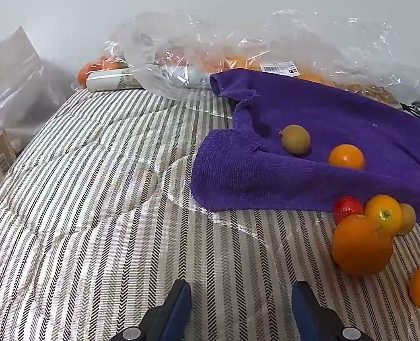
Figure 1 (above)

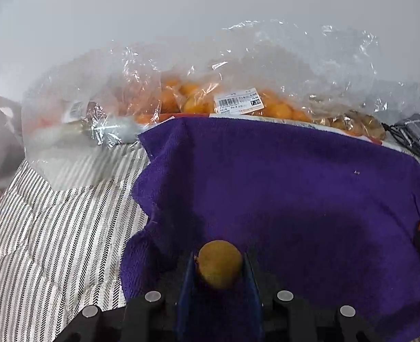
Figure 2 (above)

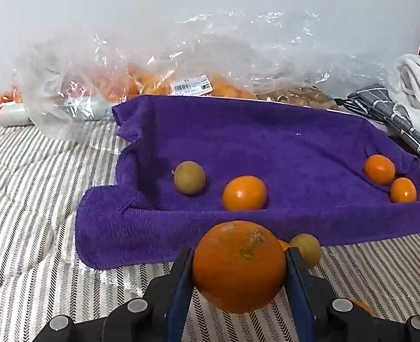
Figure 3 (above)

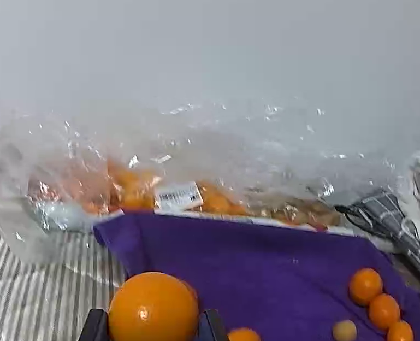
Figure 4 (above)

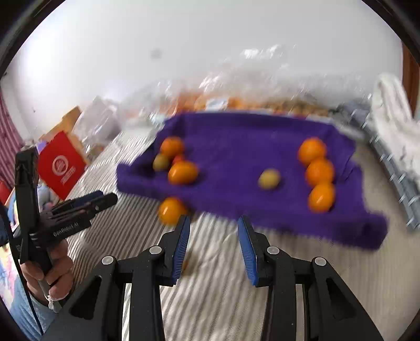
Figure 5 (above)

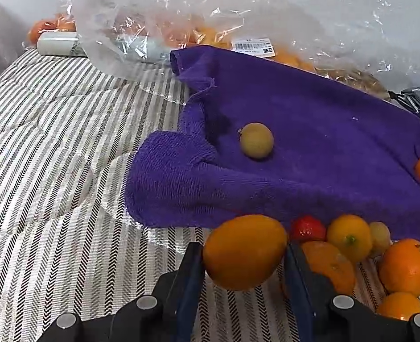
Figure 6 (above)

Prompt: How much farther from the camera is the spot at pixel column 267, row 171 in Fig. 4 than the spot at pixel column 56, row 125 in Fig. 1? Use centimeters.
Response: 22.1 centimeters

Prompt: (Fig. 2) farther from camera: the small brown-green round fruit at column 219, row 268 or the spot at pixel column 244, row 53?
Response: the spot at pixel column 244, row 53

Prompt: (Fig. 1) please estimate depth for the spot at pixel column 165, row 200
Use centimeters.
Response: 16.9 centimeters

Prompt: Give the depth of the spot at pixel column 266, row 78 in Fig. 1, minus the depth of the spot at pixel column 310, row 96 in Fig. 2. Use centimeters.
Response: 4.2 centimeters

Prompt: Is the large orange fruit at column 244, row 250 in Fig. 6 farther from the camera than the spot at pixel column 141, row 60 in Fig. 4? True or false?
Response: false

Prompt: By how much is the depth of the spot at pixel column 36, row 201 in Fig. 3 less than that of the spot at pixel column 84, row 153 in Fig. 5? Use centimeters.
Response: 37.8 centimeters

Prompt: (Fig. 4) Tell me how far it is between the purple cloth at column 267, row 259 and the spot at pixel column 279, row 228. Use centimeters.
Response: 4.0 centimeters

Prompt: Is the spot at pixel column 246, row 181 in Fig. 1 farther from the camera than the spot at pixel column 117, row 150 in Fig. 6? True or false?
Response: false

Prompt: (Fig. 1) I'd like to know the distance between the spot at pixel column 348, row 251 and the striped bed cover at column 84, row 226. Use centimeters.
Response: 16.6 centimeters

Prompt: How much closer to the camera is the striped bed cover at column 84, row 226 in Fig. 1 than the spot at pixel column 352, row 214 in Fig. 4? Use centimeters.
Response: 37.9 centimeters

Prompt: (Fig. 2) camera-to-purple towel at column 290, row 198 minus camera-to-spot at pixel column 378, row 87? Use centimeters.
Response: -5.7 centimeters

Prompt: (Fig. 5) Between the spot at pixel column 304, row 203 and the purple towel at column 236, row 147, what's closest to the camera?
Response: the spot at pixel column 304, row 203

